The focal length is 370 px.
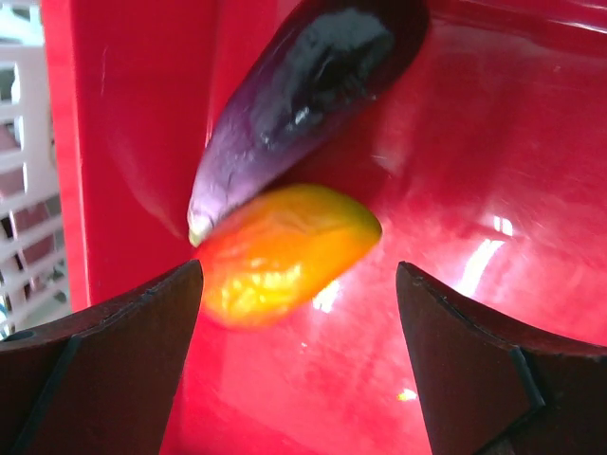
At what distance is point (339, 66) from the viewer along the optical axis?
0.425 feet

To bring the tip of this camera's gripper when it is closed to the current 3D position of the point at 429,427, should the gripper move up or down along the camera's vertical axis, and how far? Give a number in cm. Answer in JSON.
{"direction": "down", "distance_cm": 4.1}

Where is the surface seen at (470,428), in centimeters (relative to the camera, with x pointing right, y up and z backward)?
(3.5, -4.4, -8.0)

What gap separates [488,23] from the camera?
0.461 ft

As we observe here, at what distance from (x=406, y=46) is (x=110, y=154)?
123mm

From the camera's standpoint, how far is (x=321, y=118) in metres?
0.139

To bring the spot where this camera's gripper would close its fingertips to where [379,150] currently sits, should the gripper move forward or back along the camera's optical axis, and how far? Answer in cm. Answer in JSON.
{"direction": "forward", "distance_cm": 2.4}

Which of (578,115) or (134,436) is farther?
(578,115)

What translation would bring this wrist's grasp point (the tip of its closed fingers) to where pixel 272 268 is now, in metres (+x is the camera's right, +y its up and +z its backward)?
(-0.010, 0.001, -0.005)

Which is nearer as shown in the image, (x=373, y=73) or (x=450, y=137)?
(x=373, y=73)

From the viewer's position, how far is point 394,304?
202 mm

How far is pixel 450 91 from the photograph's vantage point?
0.154 metres

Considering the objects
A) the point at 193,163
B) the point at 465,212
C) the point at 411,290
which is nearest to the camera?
the point at 411,290

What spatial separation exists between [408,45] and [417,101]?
0.033 meters

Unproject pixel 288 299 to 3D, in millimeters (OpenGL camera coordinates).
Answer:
(-9, -31, -159)

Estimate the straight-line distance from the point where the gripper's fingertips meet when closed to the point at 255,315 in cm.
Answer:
3.3

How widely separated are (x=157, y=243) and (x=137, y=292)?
98 millimetres

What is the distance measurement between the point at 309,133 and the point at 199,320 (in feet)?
0.570

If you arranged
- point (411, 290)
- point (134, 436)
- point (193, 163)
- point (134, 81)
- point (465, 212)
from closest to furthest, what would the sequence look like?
point (134, 436) → point (411, 290) → point (134, 81) → point (465, 212) → point (193, 163)

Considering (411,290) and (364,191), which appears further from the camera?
(364,191)

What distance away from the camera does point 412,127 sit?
0.164 metres

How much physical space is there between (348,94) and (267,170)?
0.044 metres

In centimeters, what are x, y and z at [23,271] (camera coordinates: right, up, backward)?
(-15.3, -2.4, -19.5)

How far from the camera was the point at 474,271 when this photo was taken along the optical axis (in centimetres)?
18.0

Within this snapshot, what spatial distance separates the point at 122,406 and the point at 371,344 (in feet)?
0.507

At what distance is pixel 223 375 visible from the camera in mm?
275

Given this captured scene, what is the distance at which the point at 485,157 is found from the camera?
15.9 cm
